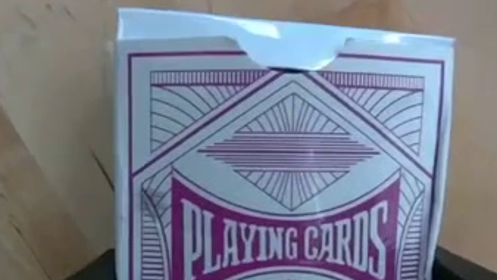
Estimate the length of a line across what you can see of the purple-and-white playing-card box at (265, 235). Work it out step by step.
Physical span ≈ 5.7 cm
Edge pixels: (118, 235), (435, 235)
Apparent span = 435 − 118 = 317 px
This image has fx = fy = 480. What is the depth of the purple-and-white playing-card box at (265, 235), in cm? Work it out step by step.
Depth = focal length × physical span / apparent span = 480 × 5.7 / 317 = 8.6 cm
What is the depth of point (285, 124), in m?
0.082
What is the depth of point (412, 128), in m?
0.085
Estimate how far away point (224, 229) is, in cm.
8.3
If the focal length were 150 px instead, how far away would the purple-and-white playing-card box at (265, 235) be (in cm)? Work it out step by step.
Depth = focal length × physical span / apparent span = 150 × 5.7 / 317 = 2.7 cm
